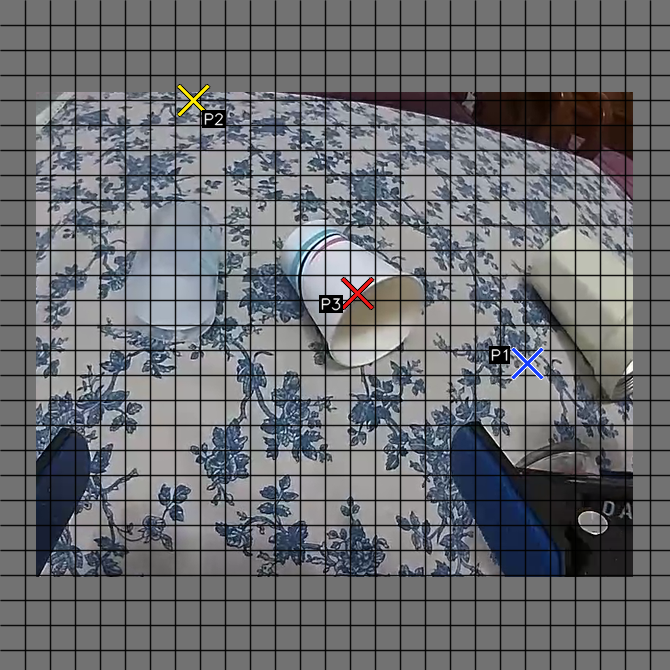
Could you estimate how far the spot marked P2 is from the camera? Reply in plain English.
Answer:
The camera is 55.6 cm from the spot marked P2.
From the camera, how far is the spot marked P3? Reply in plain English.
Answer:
I'd say 24.9 cm.
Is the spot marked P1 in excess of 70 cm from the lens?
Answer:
No
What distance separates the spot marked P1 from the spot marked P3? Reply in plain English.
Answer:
The distance is about 16.8 cm.
